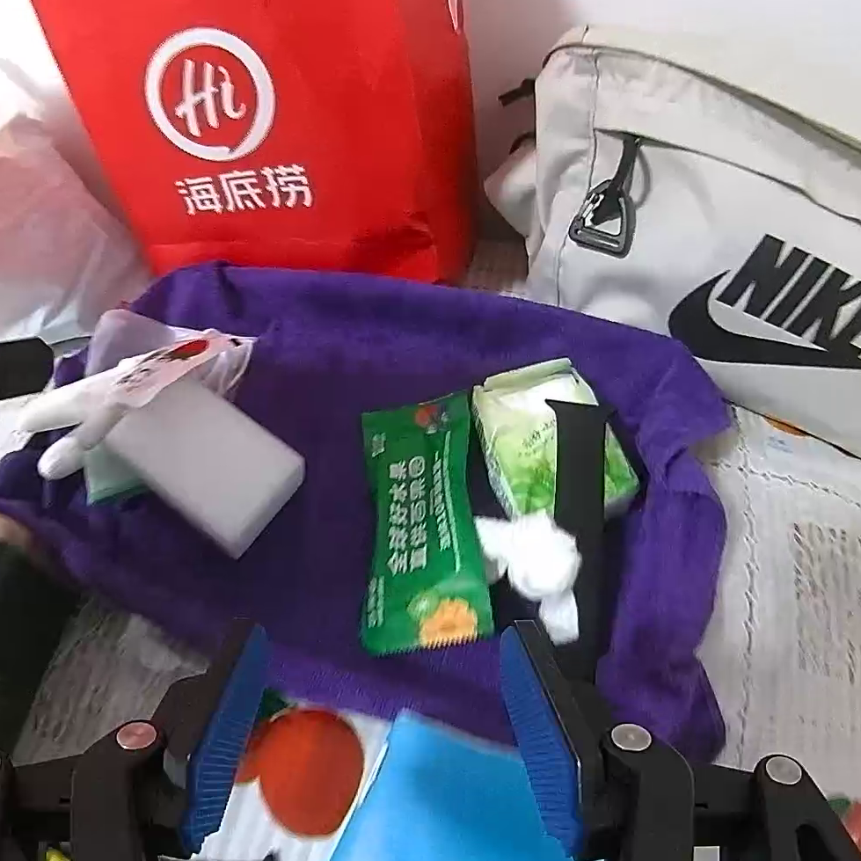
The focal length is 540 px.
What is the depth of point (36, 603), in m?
0.21
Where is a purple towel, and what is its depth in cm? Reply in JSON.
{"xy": [373, 336], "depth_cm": 30.6}
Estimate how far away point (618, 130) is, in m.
0.20
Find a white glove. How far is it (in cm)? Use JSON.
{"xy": [65, 415], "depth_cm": 25.2}
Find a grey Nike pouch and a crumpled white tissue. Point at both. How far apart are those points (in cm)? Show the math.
Grey Nike pouch: pixel (769, 248), depth ≈ 18.3 cm
Crumpled white tissue: pixel (531, 556), depth ≈ 18.6 cm
Difference in the image plane ≈ 18.4 cm
Depth difference = 18.6 − 18.3 = 0.3 cm
Straight-line distance = √(difference in the image plane² + depth difference²) = √(18.4² + 0.3²) = 18.4 cm
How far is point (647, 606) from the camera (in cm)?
17.5
